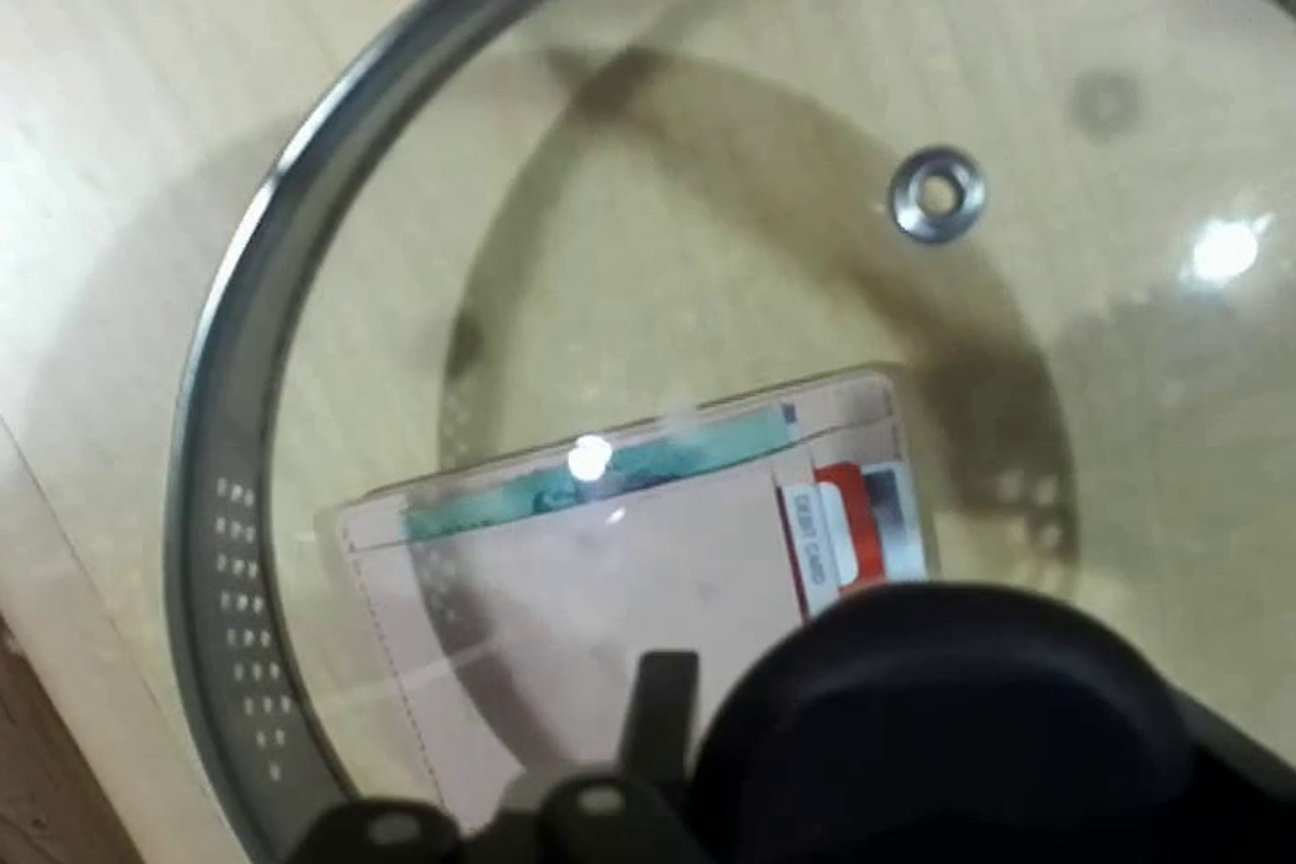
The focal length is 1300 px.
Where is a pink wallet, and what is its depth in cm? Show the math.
Pixel: (644, 578)
Edge pixels: (387, 673), (906, 454)
Size in the image = √((906 − 387)² + (673 − 454)²) = 563 px
Real size ≈ 11.3 cm
Distance from the camera = focal length × real size / size in the image = 1300 × 11.3 / 563 = 26.1 cm
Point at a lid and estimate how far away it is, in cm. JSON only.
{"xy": [1151, 443], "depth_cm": 26.6}
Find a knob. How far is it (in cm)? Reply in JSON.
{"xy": [939, 729], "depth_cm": 13.4}
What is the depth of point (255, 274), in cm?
18.6
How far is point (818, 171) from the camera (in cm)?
24.4
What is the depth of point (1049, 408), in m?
0.262
